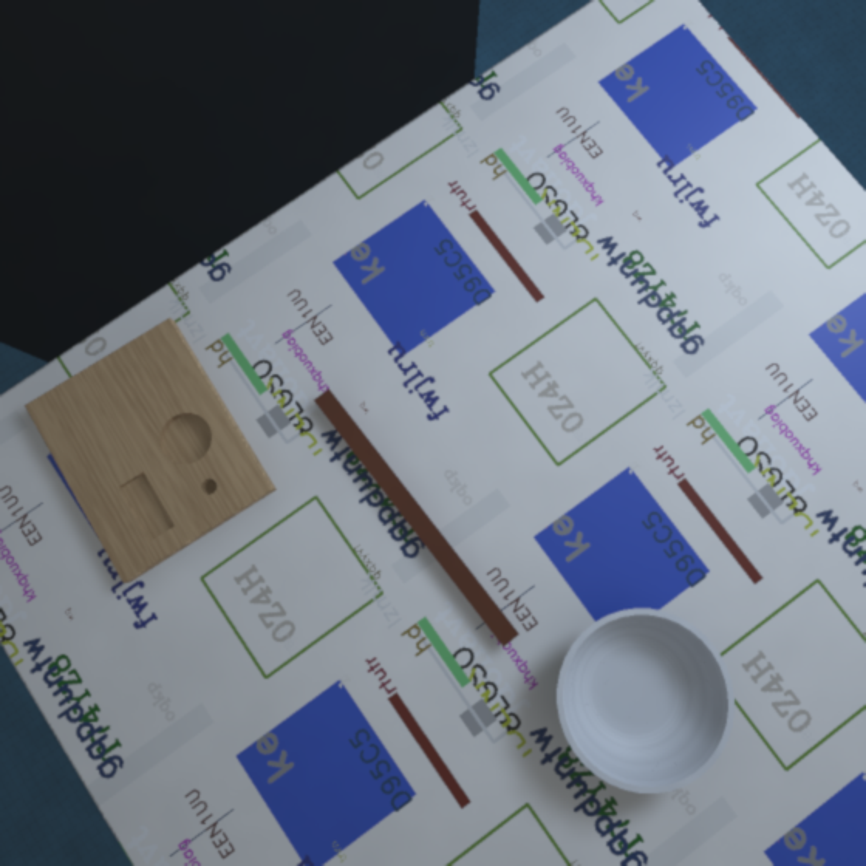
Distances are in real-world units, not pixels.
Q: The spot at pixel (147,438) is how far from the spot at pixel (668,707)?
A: 30.8 cm
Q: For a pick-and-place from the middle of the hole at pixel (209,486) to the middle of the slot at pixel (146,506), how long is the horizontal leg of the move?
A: 3.5 cm
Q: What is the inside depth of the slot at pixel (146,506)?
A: 0.4 cm
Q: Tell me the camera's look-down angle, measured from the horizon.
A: 82 degrees
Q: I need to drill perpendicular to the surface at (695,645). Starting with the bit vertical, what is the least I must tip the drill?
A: 58 degrees
